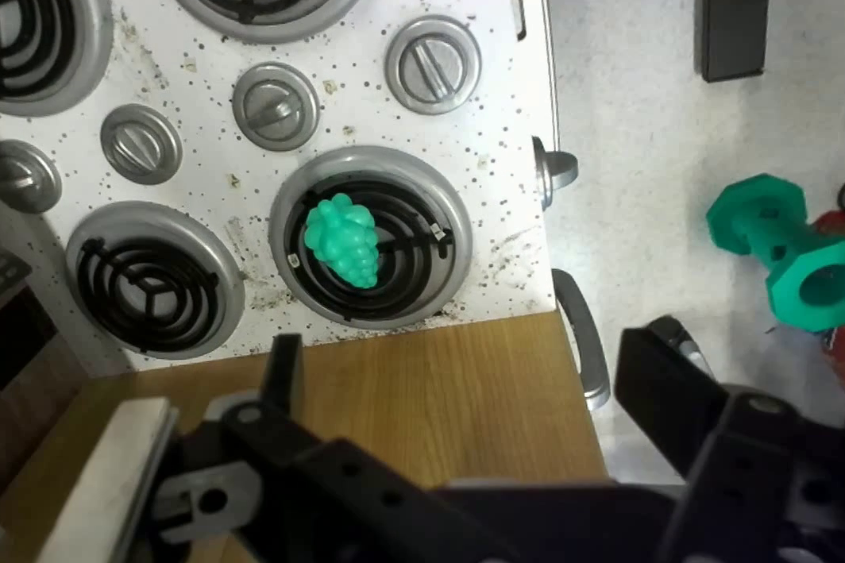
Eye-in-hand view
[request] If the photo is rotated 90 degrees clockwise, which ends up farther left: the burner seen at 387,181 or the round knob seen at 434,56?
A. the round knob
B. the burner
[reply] B. the burner
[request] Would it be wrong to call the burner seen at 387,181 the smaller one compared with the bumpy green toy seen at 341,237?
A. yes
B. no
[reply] A. yes
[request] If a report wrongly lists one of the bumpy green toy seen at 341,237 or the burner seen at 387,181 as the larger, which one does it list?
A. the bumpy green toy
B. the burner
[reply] A. the bumpy green toy
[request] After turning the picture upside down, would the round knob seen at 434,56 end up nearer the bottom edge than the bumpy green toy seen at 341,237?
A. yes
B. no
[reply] A. yes
